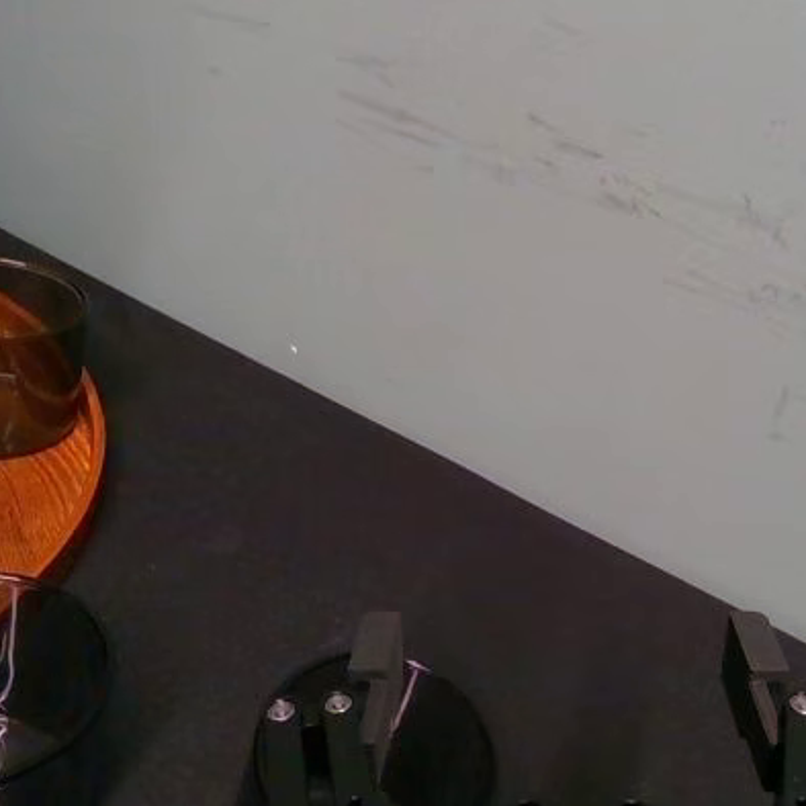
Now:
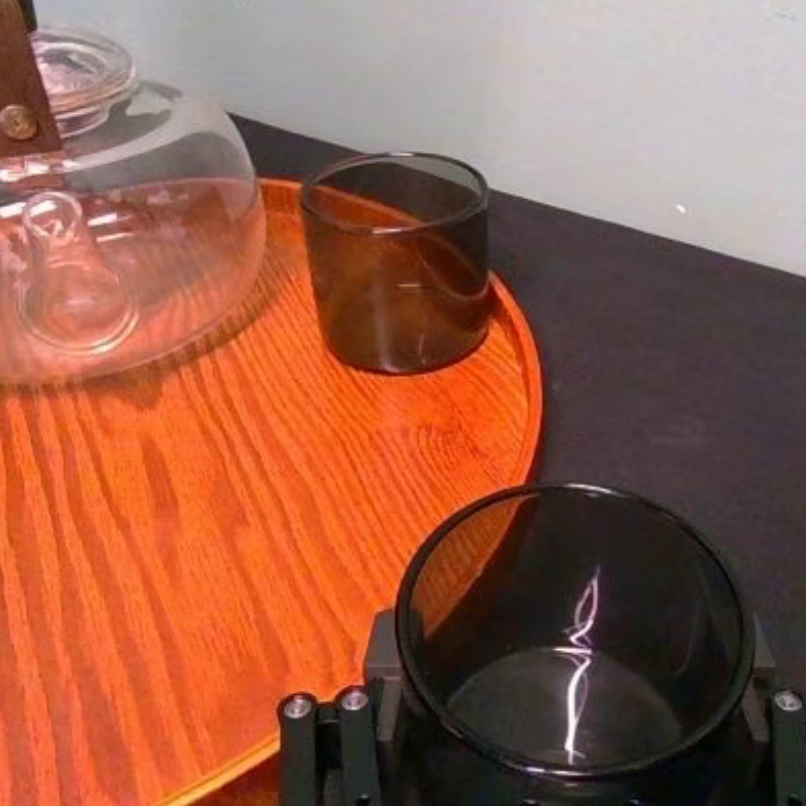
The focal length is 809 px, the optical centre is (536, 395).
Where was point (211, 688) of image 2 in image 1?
out of view
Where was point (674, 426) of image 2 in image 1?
[214, 534]
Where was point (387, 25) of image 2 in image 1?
[57, 129]
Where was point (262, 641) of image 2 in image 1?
out of view
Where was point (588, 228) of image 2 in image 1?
[208, 349]
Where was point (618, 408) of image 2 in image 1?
[171, 513]
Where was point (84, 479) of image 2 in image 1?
out of view
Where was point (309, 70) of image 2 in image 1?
out of view
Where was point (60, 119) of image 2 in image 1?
out of view
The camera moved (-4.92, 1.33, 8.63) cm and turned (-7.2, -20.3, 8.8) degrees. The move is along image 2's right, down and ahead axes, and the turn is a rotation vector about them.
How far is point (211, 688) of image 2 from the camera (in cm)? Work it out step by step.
Same point in image 1: out of view, so can't triangulate
Depth by eye ≈ 19.1 cm
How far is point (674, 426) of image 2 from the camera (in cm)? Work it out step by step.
Same point in image 1: (214, 534)
Lens distortion: small
With the camera's turn undone = (214, 534) rotated by (7.2, 20.3, -8.8) degrees = (533, 447)
Disparity in x = 533 - 674 = -141 px
Pixels from centre = 533 - 536 = -3 px
Depth = (focal length · move right - pixels from centre · move ahead) / disparity = (809 · (-4.92) - (-3) · 8.63) / (-141) = (-3980.28 - (-25.89)) / (-141) = -3954.39 / (-141) = 28.0 cm
